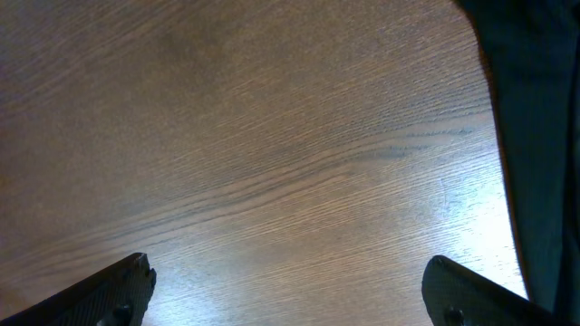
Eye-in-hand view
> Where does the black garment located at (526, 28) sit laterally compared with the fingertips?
right: 16.1 centimeters
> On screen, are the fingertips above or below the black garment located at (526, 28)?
below
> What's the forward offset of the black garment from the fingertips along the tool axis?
14.5 centimeters
